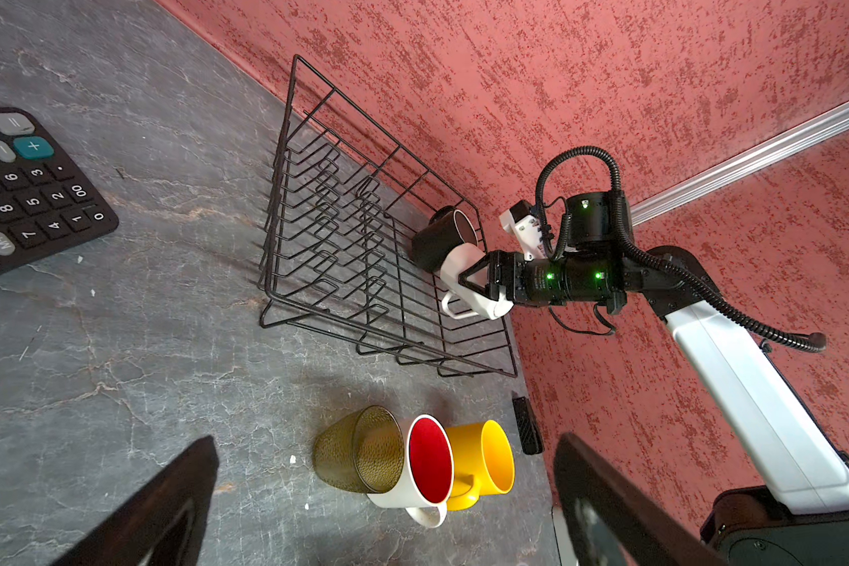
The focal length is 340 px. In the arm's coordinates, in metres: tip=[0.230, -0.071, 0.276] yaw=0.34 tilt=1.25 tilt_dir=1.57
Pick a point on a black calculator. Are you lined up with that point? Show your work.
Black calculator: at (1, 202)
Going straight down, the gripper lands at: (111, 509)
Gap right in the image ≈ -0.144 m
Gap up in the image ≈ 0.168 m
Image right, in the arm's axes = (cos(yaw), sin(yaw)) = (cos(0.34), sin(0.34)) = (0.943, 0.333)
Image up, in the arm's axes = (-sin(yaw), cos(yaw)) = (-0.333, 0.943)
Move = gap right · image right + gap up · image up = -0.144 · (0.943, 0.333) + 0.168 · (-0.333, 0.943) = (-0.192, 0.110) m
Goal = tip + move = (0.230, -0.071) + (-0.192, 0.110) = (0.038, 0.039) m
Distance to move = √((-0.192)² + 0.110²) = 0.221 m
Lined up (within 0.02 m)? 0.221 ≥ 0.02, so no
